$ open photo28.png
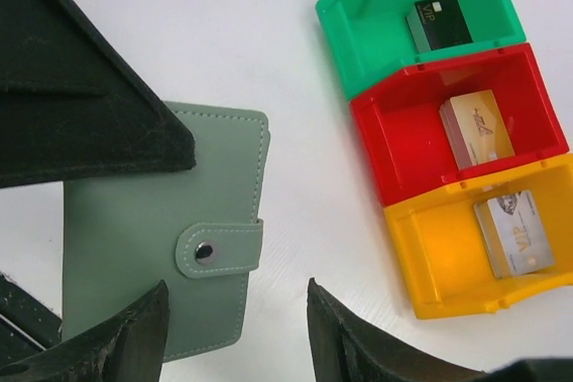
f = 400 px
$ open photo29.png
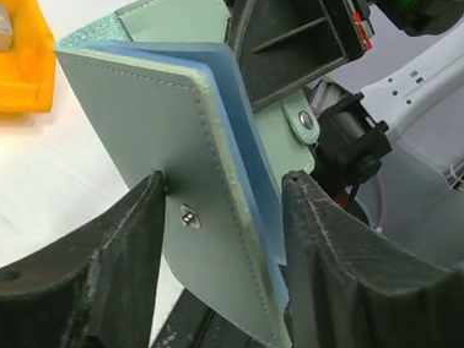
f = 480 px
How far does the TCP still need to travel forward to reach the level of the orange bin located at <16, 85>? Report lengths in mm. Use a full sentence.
The along-axis distance from the fingertips to the orange bin located at <16, 85> works out to 239 mm.

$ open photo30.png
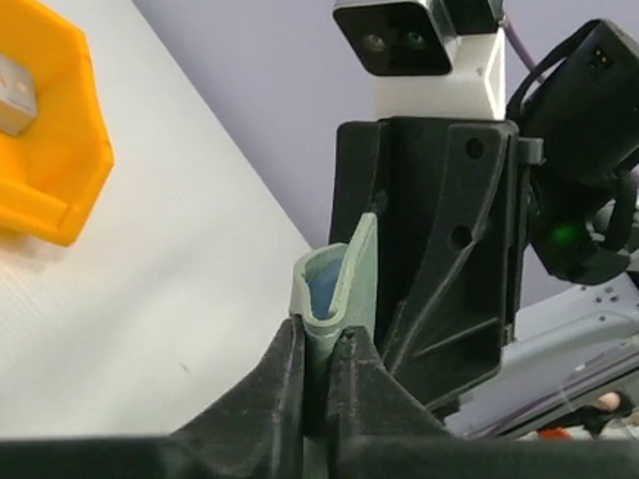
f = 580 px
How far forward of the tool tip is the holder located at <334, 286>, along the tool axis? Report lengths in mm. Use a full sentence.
Only counting the approach direction, the holder located at <334, 286> is forward of the fingertip plane by 11 mm.

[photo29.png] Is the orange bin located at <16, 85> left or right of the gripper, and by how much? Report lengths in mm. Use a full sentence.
Measured left/right from the fingertips, the orange bin located at <16, 85> sits 220 mm left.

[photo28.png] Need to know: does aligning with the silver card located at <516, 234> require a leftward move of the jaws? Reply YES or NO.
NO

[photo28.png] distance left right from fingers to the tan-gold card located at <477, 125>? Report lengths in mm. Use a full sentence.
Seen from the wrist camera, the tan-gold card located at <477, 125> is offset from the fingertips by 257 mm right.

